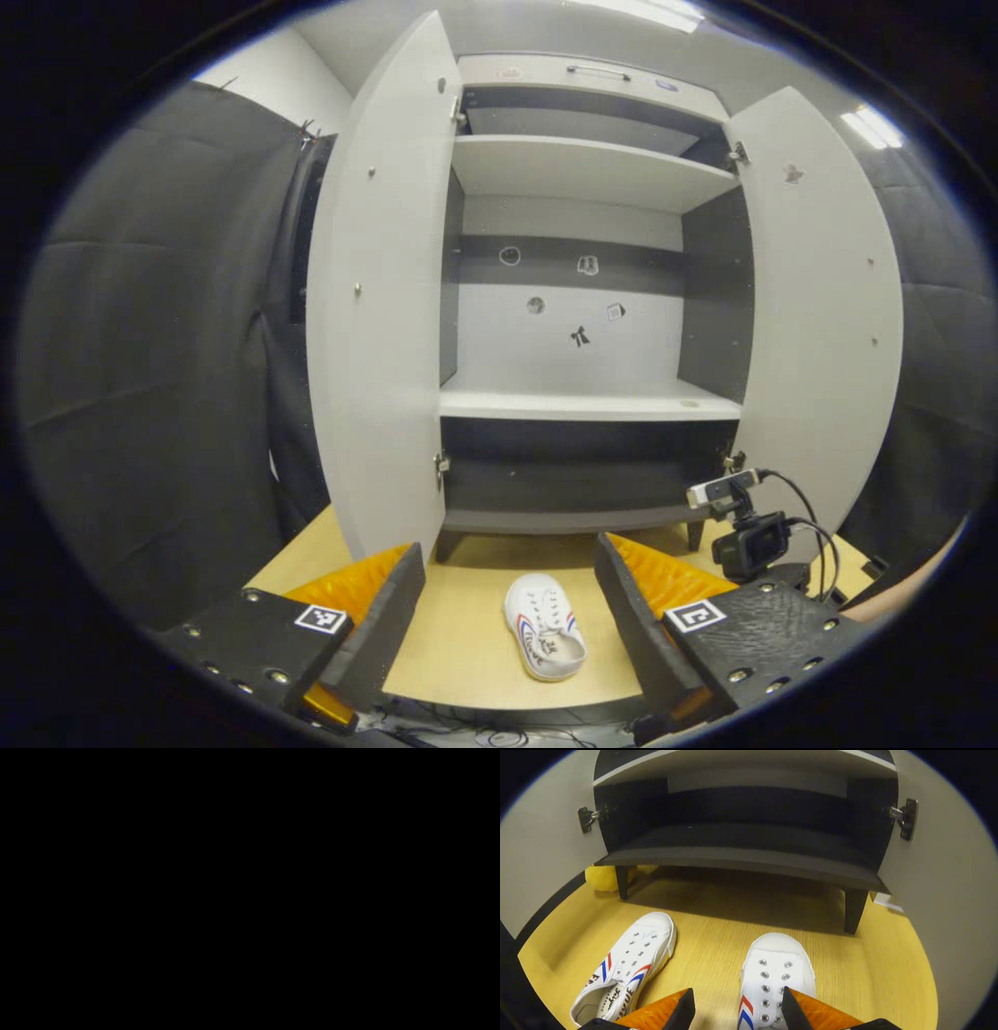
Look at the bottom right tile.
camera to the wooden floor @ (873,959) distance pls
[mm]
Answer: Maybe 224 millimetres.
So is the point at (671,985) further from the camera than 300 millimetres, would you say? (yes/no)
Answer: no
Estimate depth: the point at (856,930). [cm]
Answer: That's 28.5 centimetres.
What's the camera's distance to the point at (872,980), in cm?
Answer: It's about 19.0 centimetres away.
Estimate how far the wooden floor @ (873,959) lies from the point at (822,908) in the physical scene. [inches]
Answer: Around 6.0 inches, point to point.
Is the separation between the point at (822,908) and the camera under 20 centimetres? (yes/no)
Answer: no
